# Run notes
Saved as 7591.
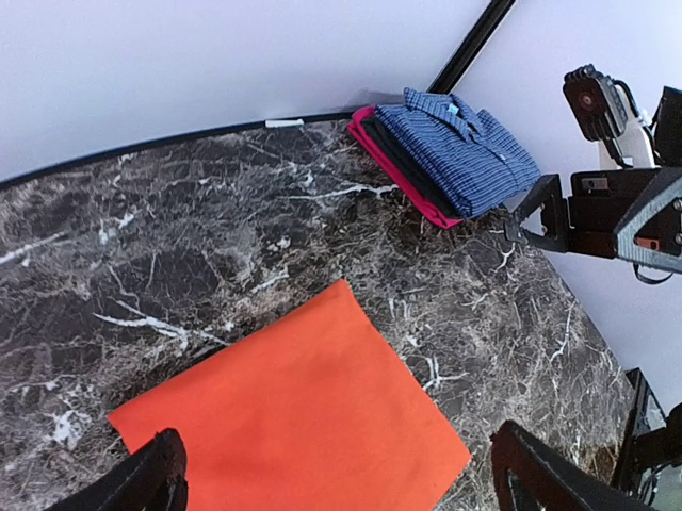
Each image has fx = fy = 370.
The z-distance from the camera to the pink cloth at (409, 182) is 49 cm.
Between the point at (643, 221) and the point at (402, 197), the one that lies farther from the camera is the point at (402, 197).
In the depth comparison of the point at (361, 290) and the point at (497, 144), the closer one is the point at (361, 290).
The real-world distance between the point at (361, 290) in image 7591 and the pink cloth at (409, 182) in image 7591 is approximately 19 cm.
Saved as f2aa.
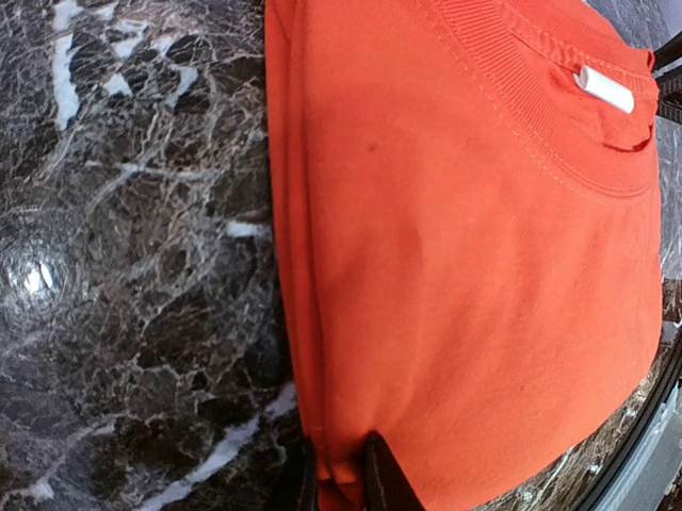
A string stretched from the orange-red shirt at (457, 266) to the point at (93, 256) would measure 9 cm.
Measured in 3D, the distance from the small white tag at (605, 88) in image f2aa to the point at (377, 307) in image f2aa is 11 cm.
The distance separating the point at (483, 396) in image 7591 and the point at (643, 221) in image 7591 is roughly 27 cm.
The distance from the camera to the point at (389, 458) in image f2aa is 7 cm.
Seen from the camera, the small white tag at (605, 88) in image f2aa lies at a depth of 10 cm.
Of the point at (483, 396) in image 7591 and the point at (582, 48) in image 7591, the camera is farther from the point at (582, 48) in image 7591.
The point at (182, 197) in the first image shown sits 35 cm from the camera.
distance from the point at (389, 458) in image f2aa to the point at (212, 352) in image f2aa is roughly 5 cm
